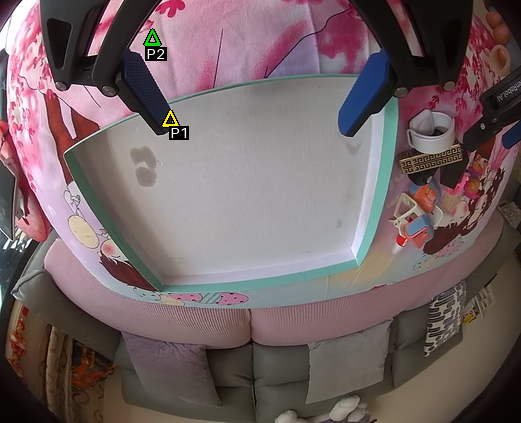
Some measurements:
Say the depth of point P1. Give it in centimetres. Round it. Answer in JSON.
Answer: {"answer_cm": 10}
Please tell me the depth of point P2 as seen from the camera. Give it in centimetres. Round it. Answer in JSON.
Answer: {"answer_cm": 10}
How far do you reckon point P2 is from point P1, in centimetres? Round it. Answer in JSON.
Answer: {"answer_cm": 8}
